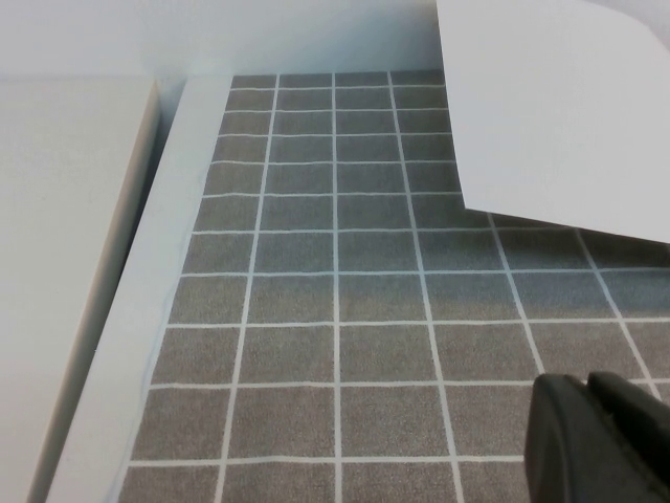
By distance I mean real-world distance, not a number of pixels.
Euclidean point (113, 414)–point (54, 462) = 3.2 cm
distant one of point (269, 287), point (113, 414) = point (269, 287)
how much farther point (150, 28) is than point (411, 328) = 20.9 cm
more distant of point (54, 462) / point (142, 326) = point (142, 326)
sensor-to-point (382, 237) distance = 38.6 cm
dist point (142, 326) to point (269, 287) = 7.0 cm
